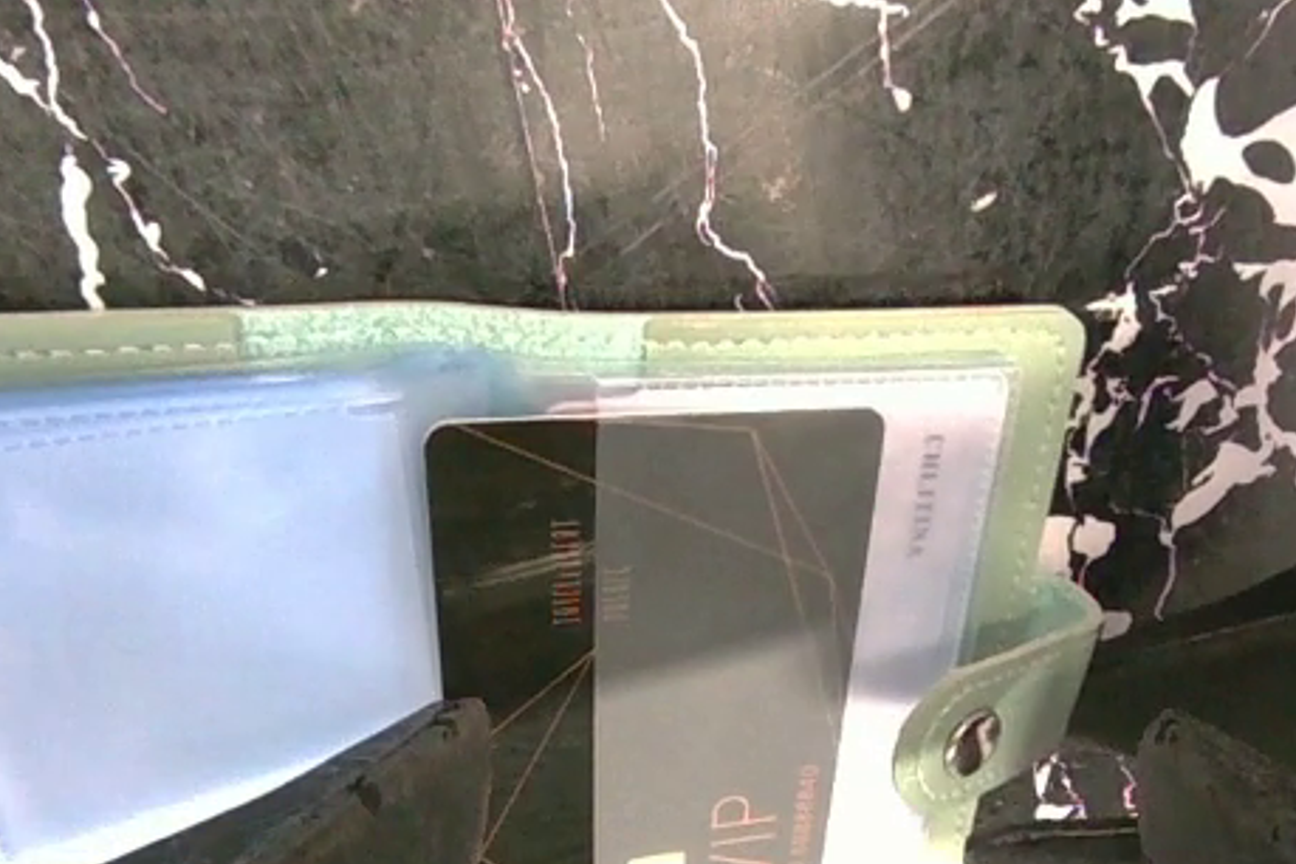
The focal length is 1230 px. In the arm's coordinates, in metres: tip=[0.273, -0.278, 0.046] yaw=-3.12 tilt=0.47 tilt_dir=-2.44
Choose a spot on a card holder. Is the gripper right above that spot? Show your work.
Card holder: pixel (77, 608)
Spot straight below the gripper: (761, 654)
Error right in the picture ≈ -0.074 m
Error up in the picture ≈ 0.025 m
Picture right, in the arm's axes = (cos(yaw), sin(yaw)) = (cos(-3.12), sin(-3.12)) = (-1.000, -0.022)
Picture up, in the arm's axes = (-sin(yaw), cos(yaw)) = (0.022, -1.000)
Move = error right · picture right + error up · picture up = -0.074 · (-1.000, -0.022) + 0.025 · (0.022, -1.000) = (0.075, -0.023) m
New position = tip + move = (0.273, -0.278) + (0.075, -0.023) = (0.348, -0.301) m
Distance to move = √(0.075² + (-0.023)²) = 0.078 m
Lined up (within 0.02 m)? 0.078 ≥ 0.02, so no
